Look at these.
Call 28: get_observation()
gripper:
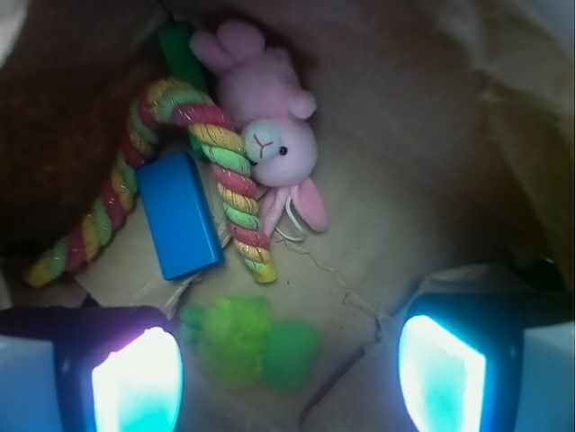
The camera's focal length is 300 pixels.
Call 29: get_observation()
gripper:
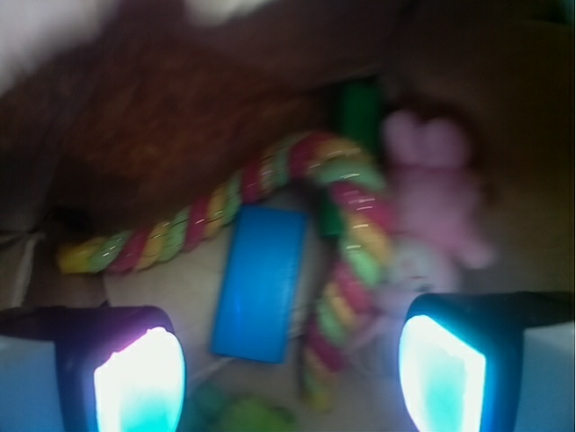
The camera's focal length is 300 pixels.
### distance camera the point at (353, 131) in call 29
Its depth is about 12.8 centimetres.

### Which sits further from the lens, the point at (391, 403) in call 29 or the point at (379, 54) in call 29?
I'd go with the point at (391, 403) in call 29.

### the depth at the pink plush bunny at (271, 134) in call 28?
Close to 13.9 centimetres.

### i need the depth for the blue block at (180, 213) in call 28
Its depth is about 15.7 centimetres.

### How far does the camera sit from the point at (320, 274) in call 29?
About 13.7 centimetres.

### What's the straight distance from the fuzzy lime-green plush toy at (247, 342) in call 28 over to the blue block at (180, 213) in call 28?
Around 7.5 centimetres, point to point.

